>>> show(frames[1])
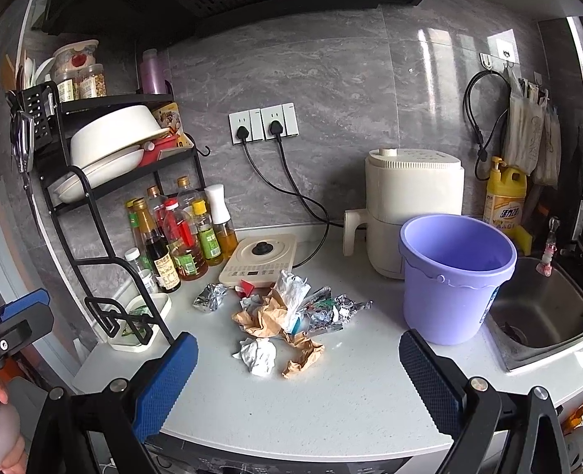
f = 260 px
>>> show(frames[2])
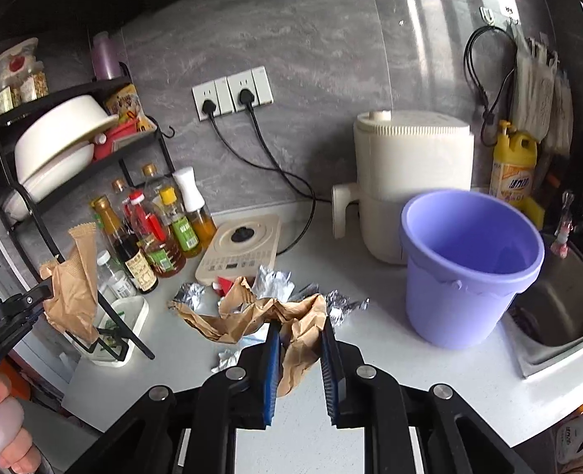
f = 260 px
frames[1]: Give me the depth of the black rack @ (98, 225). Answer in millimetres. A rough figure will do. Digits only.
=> 323
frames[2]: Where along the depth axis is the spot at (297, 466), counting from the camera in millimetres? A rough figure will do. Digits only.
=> 205
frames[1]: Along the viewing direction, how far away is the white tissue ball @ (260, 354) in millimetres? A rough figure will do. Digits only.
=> 374
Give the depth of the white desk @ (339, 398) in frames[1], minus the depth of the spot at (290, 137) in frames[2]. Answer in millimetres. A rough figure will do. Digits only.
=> -252
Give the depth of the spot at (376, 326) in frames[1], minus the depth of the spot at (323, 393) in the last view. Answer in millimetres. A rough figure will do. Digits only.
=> 130
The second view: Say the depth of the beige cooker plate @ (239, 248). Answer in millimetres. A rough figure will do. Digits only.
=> 552
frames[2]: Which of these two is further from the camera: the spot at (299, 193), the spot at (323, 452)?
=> spot at (299, 193)
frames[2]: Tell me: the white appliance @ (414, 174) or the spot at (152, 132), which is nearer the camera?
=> white appliance @ (414, 174)
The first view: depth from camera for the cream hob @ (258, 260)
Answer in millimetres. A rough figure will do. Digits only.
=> 633
